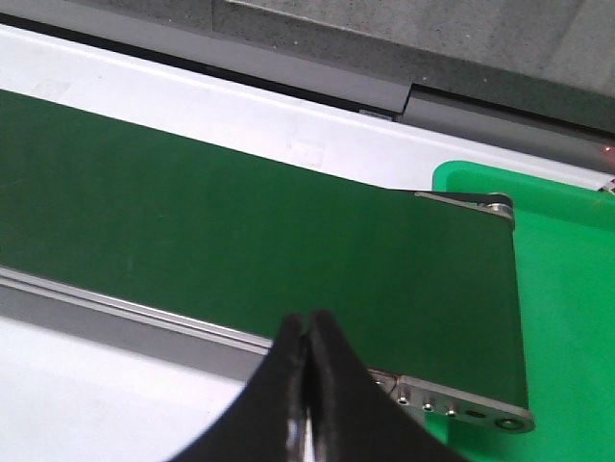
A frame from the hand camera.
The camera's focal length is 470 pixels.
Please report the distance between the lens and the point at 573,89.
about 459 mm
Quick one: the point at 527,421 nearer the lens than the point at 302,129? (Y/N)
Y
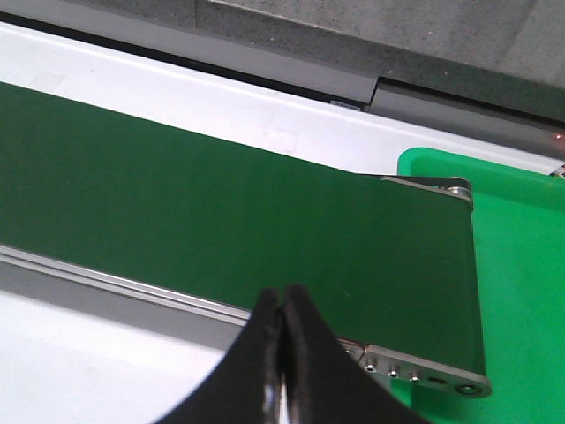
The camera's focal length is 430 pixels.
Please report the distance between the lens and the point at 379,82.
about 515 mm
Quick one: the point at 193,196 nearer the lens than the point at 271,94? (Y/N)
Y
